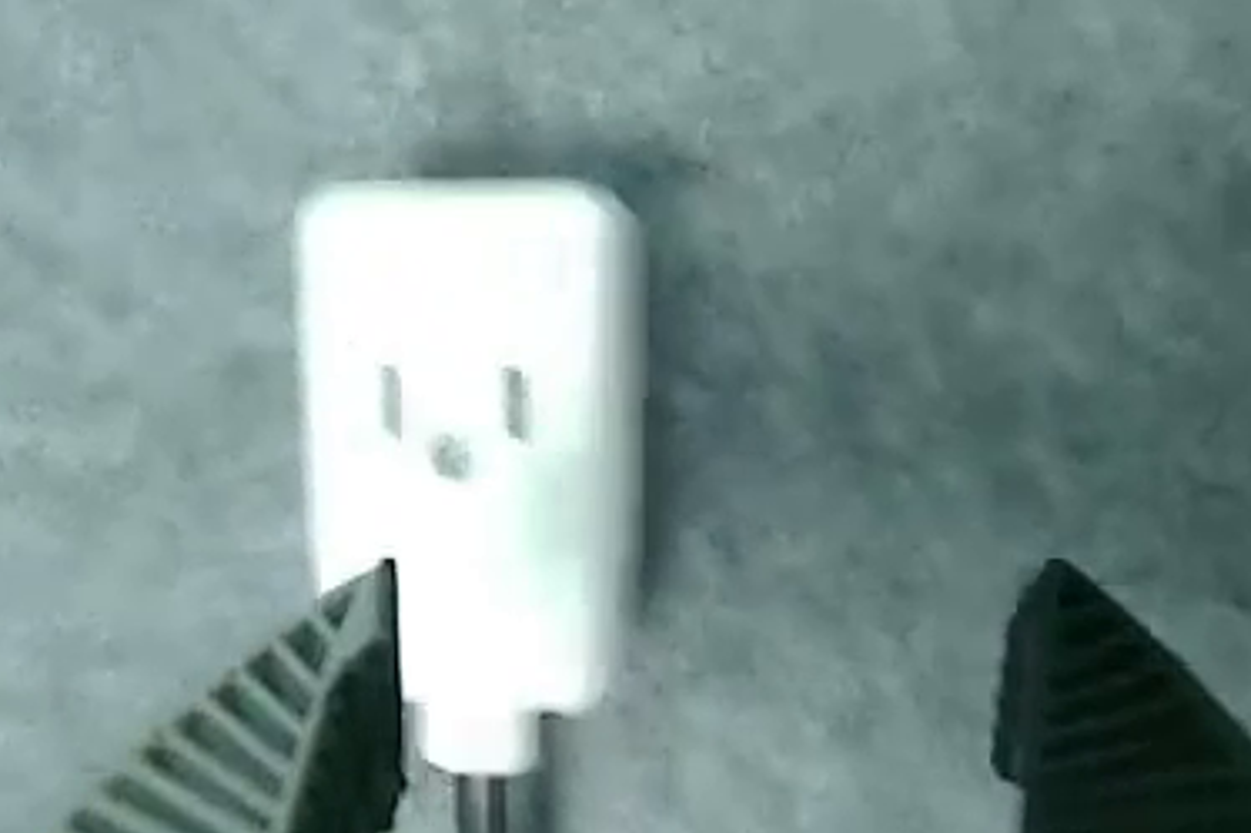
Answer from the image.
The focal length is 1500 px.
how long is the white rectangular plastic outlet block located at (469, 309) 59 millimeters
